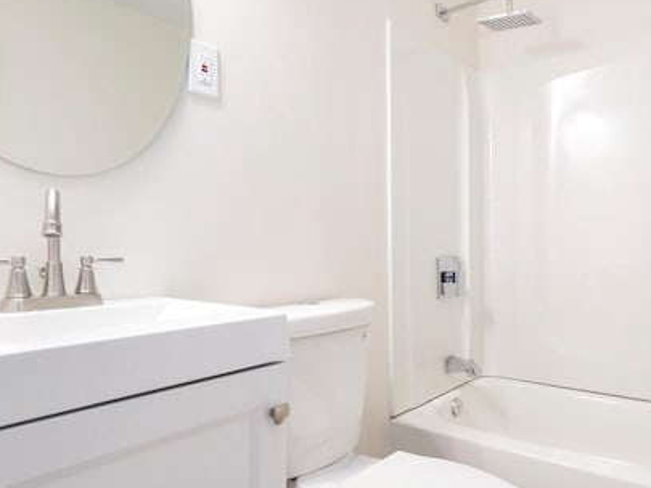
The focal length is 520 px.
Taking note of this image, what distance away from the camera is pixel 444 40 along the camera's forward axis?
210 cm

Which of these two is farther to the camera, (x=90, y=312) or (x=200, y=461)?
(x=90, y=312)

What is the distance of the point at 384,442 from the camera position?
1733mm

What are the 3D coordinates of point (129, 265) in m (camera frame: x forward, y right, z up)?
(1.17, -0.40, -0.04)

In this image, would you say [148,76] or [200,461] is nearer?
[200,461]

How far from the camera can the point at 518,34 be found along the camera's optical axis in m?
2.21

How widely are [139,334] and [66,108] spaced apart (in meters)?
0.60

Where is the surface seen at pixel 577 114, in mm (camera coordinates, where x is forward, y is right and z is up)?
(1983, 1022, 524)

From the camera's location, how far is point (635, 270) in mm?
1840

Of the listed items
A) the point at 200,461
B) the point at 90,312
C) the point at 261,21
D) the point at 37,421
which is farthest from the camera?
the point at 261,21

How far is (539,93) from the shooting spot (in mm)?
2093

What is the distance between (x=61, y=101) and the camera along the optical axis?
109cm

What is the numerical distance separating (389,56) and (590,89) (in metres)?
0.84

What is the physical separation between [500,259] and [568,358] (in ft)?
1.64

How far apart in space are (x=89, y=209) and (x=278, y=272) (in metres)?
0.50

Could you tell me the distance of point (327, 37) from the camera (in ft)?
5.24

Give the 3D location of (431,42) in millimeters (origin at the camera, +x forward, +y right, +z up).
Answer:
(2019, 426, 803)

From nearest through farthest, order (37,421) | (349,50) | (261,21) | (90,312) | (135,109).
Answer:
(37,421) → (90,312) → (135,109) → (261,21) → (349,50)

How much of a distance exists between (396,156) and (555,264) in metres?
0.84

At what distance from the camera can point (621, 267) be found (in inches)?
73.9

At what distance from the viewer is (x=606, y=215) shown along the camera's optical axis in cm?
191

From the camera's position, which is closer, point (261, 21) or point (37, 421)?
point (37, 421)

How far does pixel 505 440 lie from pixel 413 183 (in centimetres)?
92
